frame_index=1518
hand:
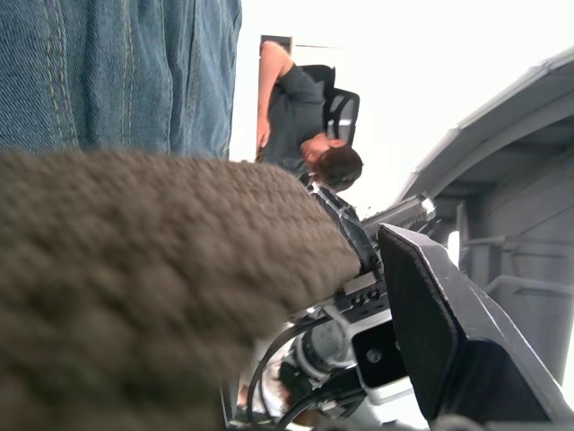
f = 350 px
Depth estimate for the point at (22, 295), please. 4.2 cm
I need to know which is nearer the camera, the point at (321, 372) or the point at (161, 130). the point at (161, 130)
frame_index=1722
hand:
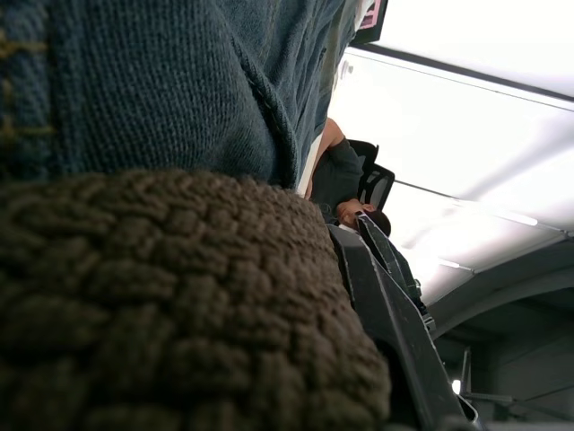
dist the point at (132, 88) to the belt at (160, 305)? 4.0 cm
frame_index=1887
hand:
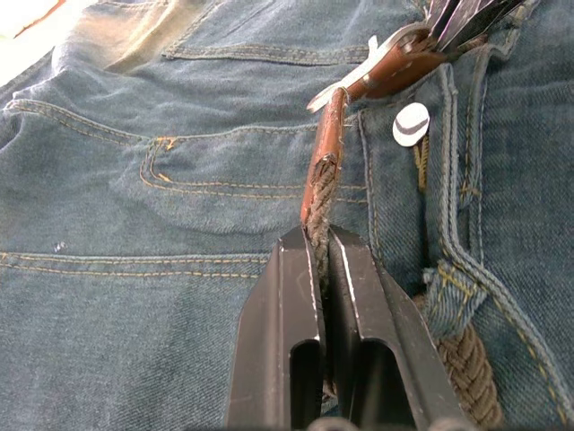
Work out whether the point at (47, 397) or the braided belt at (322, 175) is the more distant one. the point at (47, 397)
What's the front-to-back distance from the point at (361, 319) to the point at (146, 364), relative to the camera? 6.8 cm
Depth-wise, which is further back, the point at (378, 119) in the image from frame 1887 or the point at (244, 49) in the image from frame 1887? the point at (244, 49) in the image from frame 1887
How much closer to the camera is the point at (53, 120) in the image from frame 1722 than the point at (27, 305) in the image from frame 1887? 10.0 cm
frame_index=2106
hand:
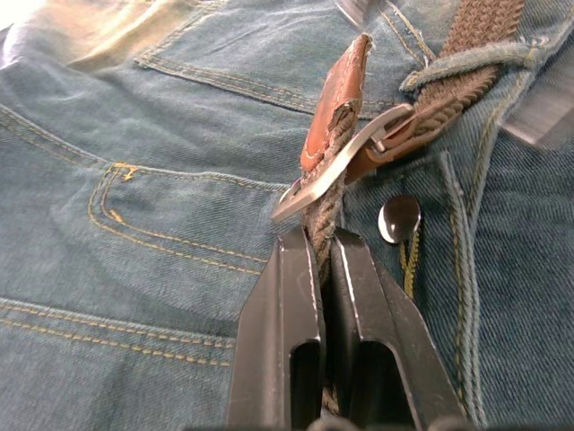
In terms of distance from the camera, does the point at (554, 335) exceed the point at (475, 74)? no
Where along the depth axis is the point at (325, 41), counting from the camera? 21.2 cm
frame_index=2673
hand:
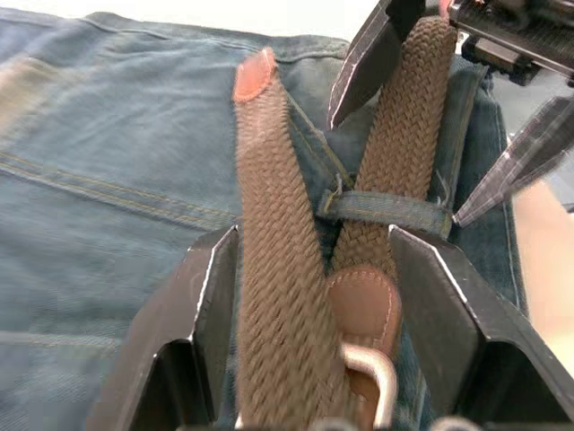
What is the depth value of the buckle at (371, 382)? 9.0 cm
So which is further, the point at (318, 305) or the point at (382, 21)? the point at (382, 21)
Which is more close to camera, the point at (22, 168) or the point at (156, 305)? the point at (156, 305)
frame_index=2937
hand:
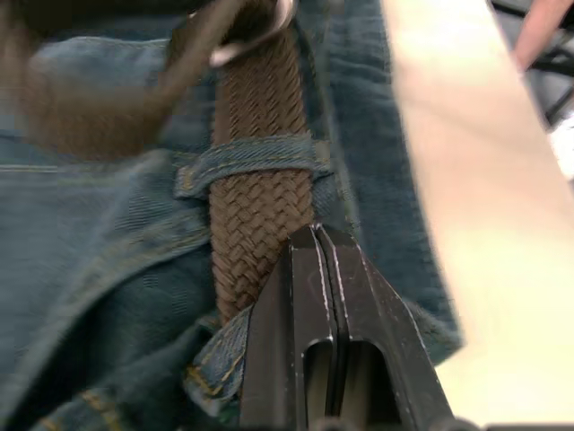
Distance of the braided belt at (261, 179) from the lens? 10.0 cm
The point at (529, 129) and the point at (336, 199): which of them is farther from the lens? the point at (529, 129)
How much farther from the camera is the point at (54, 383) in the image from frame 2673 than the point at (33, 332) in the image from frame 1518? 7.6 cm
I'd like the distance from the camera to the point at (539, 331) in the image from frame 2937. 11.5 cm
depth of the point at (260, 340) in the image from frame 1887 6.1 cm
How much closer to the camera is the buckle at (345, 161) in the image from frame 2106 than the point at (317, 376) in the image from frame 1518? 19.8 cm
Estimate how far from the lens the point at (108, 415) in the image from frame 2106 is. 11.2 cm
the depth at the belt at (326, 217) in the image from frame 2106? 8.2 cm
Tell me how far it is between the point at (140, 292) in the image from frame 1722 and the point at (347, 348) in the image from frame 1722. 3.7 cm
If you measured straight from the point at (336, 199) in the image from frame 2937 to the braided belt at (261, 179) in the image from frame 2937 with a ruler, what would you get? 2.8 cm
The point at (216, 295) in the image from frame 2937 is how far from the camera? 9.2 cm
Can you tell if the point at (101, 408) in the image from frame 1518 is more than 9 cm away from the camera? no
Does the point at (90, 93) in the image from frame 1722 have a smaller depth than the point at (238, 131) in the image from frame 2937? yes
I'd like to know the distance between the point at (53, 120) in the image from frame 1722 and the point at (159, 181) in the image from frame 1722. 2.1 cm
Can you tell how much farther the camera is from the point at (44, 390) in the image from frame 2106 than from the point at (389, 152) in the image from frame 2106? 2.2 cm
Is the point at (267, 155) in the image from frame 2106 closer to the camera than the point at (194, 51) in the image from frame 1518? yes
